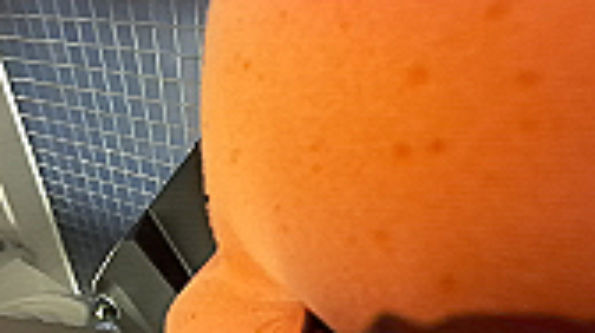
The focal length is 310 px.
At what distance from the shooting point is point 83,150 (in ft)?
2.805

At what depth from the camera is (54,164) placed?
3.039 feet

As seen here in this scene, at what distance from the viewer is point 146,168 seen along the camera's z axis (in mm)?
798

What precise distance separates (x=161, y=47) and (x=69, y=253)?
0.922m

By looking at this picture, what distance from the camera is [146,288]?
1.630ft

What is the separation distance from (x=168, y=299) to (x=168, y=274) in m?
0.041

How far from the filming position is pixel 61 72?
0.760m

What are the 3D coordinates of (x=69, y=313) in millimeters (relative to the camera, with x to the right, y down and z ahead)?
(-617, 405, 861)

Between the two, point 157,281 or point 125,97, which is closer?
point 157,281

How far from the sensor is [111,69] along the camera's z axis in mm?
702

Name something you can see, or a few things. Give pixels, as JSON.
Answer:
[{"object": "soft orange-red sponge", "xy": [398, 150]}]

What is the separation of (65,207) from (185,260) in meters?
0.757

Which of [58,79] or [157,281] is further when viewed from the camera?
[58,79]

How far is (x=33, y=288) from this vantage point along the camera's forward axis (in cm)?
92.9

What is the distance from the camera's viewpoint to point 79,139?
84.4cm

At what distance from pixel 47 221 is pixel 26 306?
279 millimetres

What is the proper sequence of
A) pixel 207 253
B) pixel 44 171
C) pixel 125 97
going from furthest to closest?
pixel 44 171 → pixel 125 97 → pixel 207 253

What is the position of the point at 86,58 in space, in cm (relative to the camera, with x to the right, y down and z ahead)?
(-47.0, -25.8, 71.4)
